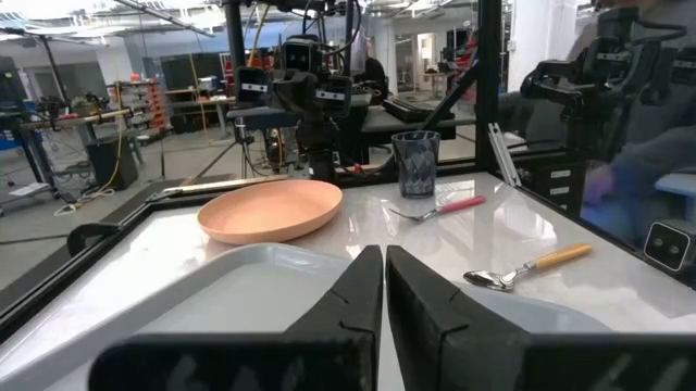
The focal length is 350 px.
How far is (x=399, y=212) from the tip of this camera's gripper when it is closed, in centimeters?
55.2

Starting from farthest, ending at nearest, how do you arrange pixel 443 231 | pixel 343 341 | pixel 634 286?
pixel 443 231
pixel 634 286
pixel 343 341

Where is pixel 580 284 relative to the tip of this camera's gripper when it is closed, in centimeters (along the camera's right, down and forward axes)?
(26.2, 8.2, 30.6)

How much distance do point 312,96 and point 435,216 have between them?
0.983 ft

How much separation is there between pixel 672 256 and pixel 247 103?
0.623 metres

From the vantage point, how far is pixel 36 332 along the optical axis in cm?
41.0

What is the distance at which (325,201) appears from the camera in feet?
2.236

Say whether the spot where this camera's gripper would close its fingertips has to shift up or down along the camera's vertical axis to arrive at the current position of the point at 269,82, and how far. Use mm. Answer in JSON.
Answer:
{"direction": "up", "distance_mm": 219}

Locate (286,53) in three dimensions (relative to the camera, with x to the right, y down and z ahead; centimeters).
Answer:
(-11.5, -25.8, 62.1)

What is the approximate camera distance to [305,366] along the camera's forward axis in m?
0.035

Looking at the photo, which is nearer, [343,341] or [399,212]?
[343,341]

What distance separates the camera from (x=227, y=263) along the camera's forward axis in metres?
0.516

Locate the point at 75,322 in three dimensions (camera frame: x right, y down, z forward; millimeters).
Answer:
(-334, 149, 422)

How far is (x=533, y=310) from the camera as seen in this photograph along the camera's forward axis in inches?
14.67

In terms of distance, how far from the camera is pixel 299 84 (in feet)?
1.883

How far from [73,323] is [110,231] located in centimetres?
27.6

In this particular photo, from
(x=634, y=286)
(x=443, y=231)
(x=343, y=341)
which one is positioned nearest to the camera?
(x=343, y=341)

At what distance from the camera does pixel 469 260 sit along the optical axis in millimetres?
485

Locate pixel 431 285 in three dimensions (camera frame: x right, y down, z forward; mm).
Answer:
(17, 19, 77)

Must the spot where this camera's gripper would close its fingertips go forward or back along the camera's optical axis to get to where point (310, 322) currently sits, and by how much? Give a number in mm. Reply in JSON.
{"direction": "back", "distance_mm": 48}

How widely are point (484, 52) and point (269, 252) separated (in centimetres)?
58.0

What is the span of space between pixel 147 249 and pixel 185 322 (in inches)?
10.09

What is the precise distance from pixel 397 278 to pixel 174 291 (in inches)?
17.45

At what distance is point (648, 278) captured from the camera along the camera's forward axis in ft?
1.345

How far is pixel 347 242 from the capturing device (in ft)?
1.847

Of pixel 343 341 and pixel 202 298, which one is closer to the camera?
pixel 343 341

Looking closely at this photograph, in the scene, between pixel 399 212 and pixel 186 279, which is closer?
pixel 186 279
